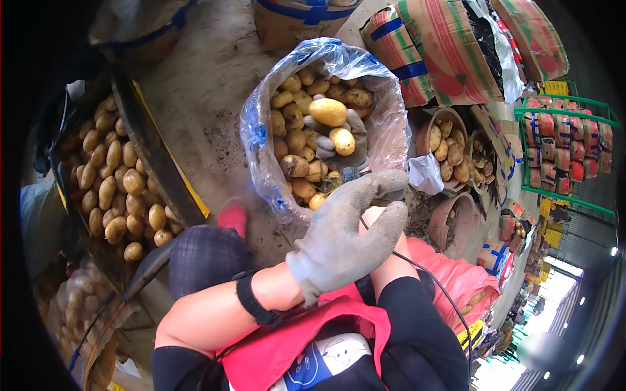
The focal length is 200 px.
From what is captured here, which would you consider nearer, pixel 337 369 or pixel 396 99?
pixel 337 369

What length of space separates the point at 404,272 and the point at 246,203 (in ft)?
1.727

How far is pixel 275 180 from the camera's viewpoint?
421 mm

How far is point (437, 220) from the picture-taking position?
36.74 inches

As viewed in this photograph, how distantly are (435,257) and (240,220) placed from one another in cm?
82.1

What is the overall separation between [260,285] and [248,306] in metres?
0.029

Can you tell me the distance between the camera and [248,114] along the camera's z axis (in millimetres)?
452

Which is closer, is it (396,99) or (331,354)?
(331,354)

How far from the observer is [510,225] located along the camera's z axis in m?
1.382

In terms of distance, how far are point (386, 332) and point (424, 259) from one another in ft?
2.263

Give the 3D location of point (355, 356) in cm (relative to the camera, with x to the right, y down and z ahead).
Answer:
(3.5, 18.3, 19.1)

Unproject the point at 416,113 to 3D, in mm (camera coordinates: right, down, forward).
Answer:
(421, -430, 792)

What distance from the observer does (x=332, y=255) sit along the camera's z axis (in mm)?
169

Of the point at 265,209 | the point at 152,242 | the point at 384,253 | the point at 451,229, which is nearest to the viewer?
the point at 384,253

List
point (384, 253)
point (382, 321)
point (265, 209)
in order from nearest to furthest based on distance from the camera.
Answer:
1. point (384, 253)
2. point (382, 321)
3. point (265, 209)

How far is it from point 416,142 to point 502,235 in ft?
6.311

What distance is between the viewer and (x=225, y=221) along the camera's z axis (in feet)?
1.937

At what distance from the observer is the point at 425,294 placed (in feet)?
0.886

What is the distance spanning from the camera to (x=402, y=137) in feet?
1.706

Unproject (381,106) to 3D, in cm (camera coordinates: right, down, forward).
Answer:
(16.8, -30.5, 54.1)

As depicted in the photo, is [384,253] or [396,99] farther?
[396,99]

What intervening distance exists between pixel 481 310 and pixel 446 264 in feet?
0.979

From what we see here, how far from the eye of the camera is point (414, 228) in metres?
0.959
